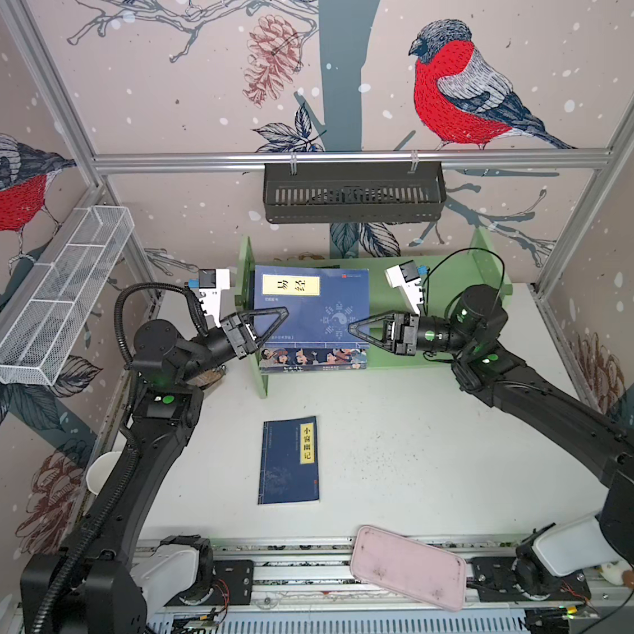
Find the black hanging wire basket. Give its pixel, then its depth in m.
(295, 192), 0.953 m
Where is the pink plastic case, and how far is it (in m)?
(426, 572), 0.733 m
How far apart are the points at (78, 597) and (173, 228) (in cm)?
88.7
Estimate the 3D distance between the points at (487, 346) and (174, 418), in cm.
46.4
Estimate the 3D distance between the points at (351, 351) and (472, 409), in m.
0.335
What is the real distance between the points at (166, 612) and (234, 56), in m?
1.051
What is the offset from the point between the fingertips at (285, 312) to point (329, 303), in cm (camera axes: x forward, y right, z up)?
0.2, 7.0, 1.4
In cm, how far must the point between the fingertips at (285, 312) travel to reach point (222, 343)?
11.3
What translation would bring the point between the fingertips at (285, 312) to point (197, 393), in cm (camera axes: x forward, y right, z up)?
-6.7, -12.1, -12.0
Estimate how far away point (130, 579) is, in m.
0.408
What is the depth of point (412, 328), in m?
0.611
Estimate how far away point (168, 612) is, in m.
0.722
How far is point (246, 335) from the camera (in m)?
0.617
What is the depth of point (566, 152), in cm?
94.1
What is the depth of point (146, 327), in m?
0.541
